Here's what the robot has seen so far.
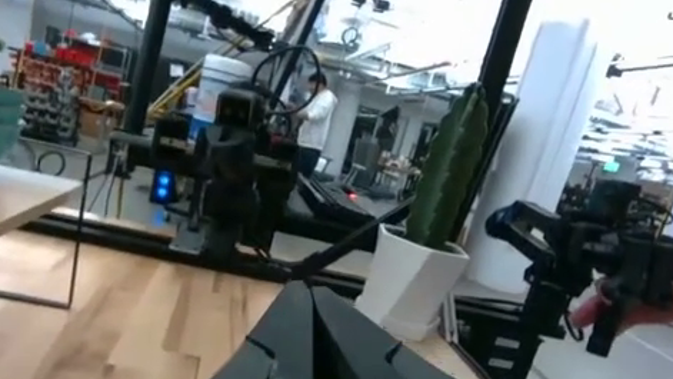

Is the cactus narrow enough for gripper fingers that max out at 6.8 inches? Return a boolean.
true
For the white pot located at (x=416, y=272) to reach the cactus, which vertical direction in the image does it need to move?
up
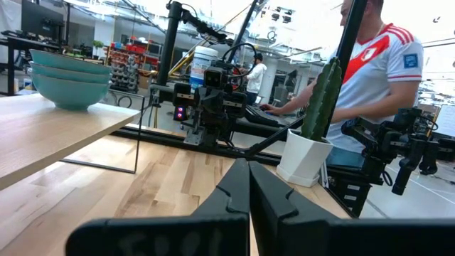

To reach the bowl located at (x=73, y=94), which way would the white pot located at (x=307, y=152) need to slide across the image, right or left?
left
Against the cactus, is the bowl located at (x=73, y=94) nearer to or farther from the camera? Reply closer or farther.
closer
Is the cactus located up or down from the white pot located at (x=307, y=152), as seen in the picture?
up
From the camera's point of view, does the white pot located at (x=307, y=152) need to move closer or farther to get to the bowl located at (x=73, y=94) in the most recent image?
closer
